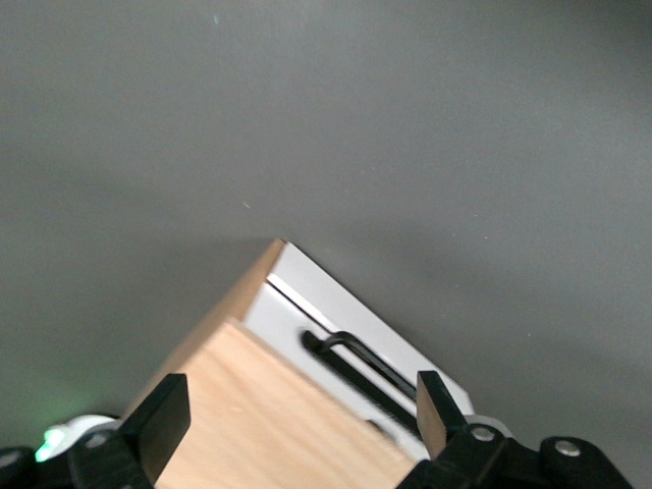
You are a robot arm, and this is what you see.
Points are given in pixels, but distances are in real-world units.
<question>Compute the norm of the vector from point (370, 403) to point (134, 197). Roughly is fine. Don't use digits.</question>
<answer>thirty-eight centimetres</answer>
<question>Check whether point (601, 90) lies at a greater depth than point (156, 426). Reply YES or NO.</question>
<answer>YES</answer>
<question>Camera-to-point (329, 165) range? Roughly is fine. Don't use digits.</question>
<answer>forty-seven centimetres</answer>
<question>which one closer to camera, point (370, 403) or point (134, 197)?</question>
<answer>point (370, 403)</answer>
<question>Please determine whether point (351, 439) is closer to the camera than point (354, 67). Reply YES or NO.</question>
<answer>YES</answer>
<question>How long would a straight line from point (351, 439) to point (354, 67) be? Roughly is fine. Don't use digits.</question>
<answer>thirty-seven centimetres</answer>
